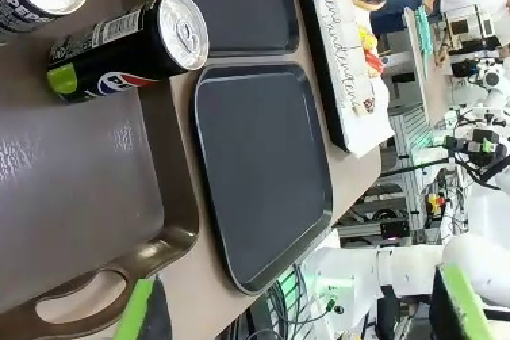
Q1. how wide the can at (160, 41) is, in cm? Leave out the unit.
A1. 4.6

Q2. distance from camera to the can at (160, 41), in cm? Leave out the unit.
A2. 28.2

